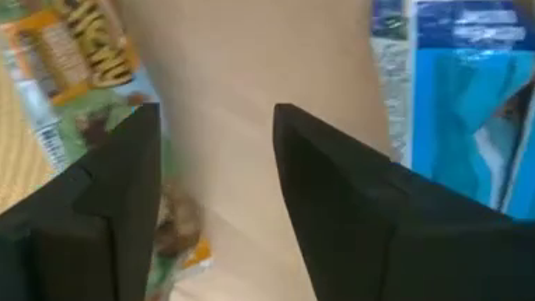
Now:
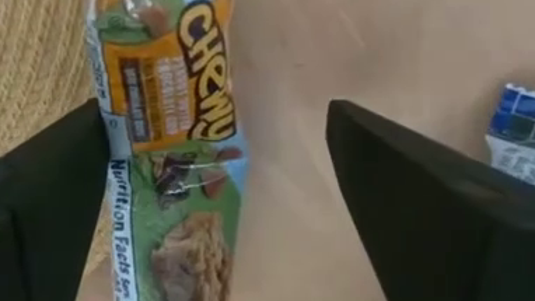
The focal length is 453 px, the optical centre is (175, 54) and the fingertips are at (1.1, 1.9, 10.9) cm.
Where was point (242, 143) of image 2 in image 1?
[150, 86]
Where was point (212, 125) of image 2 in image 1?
[107, 73]
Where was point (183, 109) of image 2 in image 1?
[77, 64]
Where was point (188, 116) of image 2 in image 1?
[83, 69]
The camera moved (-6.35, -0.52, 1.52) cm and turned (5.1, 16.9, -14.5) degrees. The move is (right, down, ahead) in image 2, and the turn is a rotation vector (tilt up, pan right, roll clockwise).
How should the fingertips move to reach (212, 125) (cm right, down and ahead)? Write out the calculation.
Same point in image 1: (107, 73)
Lens distortion: small
Without the rotation = (107, 73) rotated by (-5.1, -16.9, 14.5) degrees = (-48, 80)
Shift in x = -48 - 212 = -260 px
Pixels from centre = -48 - 175 = -223 px
Depth = (focal length * move right - pixels from centre * move ahead) / shift = (453 * (-6.35) - (-223) * 1.52) / (-260) = (-2876.55 - (-338.96)) / (-260) = -2537.59 / (-260) = 9.8 cm
Right of the camera = (x - centre x) * depth / focal length = (212 - 175) * 9.8 / 453 = 0.8 cm
Down from the camera = (y - centre y) * depth / focal length = (125 - 54) * 9.8 / 453 = 1.5 cm
Offset = (right, down, depth) - fingertips = (0.8, 1.5, 9.8) - (1.1, 1.9, 10.9) = (-0.3, -0.4, -1.1) cm
Between the fingers? yes
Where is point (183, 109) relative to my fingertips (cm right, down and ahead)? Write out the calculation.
Same point in image 1: (77, 64)
Lens distortion: small
Without the rotation = (77, 64) rotated by (-5.1, -16.9, 14.5) degrees = (-81, 62)
Shift in x = -81 - 183 = -264 px
Pixels from centre = -81 - 175 = -256 px
Depth = (focal length * move right - pixels from centre * move ahead) / shift = (453 * (-6.35) - (-256) * 1.52) / (-264) = (-2876.55 - (-389.12)) / (-264) = -2487.43 / (-264) = 9.4 cm
Right of the camera = (x - centre x) * depth / focal length = (183 - 175) * 9.4 / 453 = 0.2 cm
Down from the camera = (y - centre y) * depth / focal length = (109 - 54) * 9.4 / 453 = 1.1 cm
Offset = (right, down, depth) - fingertips = (0.2, 1.1, 9.4) - (1.1, 1.9, 10.9) = (-0.9, -0.8, -1.5) cm
Between the fingers? maybe
